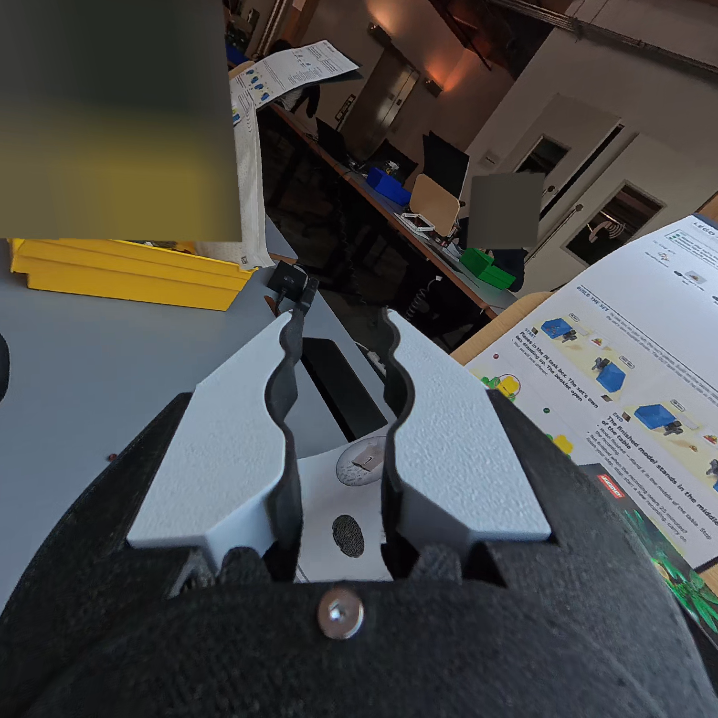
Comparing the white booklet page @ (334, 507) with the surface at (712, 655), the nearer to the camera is the surface at (712, 655).
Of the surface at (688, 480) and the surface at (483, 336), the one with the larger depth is the surface at (483, 336).
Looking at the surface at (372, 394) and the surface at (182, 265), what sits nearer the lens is the surface at (182, 265).
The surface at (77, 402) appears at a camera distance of 39.4 cm.
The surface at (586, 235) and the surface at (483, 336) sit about 446.4 cm from each other.
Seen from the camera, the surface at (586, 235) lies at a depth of 413.4 cm.
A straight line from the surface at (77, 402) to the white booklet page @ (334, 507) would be 29.2 cm long.
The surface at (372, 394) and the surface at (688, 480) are 45.2 cm apart.
